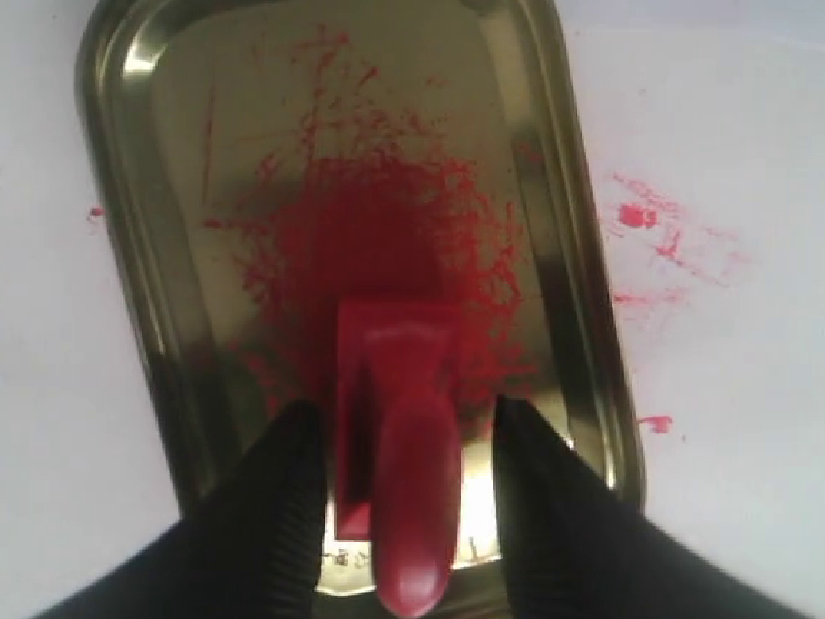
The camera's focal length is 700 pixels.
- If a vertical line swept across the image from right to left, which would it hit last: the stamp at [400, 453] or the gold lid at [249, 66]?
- the gold lid
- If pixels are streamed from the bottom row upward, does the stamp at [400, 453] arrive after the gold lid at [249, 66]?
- no
